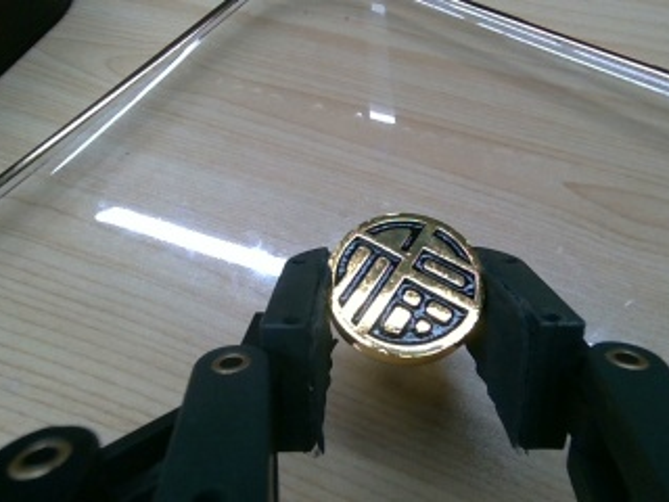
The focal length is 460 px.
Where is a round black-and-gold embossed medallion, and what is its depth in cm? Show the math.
Position in the image: (406, 279)
Endpoints: (333, 288), (481, 288)
Apparent size = 481 − 333 = 148 px
Actual size ≈ 2.8 cm
Depth = focal length × actual size / apparent size = 460 × 2.8 / 148 = 8.7 cm
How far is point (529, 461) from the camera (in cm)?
11.2
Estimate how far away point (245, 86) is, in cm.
17.3
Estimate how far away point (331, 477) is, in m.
0.110
